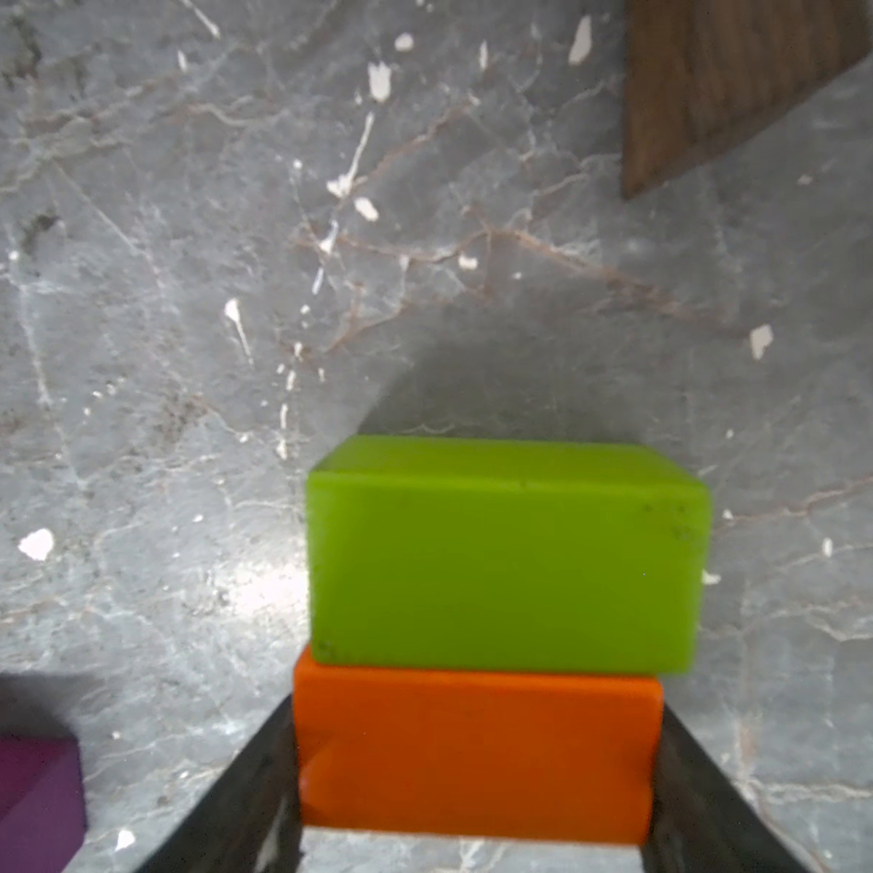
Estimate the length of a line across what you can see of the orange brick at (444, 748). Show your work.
Real span ≈ 5.7 cm
Edge pixels: (296, 735), (653, 767)
Apparent span = √((653 - 296)² + (767 - 735)²) = 358 px
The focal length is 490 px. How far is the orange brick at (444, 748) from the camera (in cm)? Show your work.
Distance = focal length × real span / apparent span = 490 × 5.7 / 358 = 7.8 cm
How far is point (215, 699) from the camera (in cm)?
11.0
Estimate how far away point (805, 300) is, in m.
0.094
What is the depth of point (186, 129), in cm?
8.8
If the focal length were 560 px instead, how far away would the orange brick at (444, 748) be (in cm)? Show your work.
Distance = focal length × real span / apparent span = 560 × 5.7 / 358 = 8.9 cm
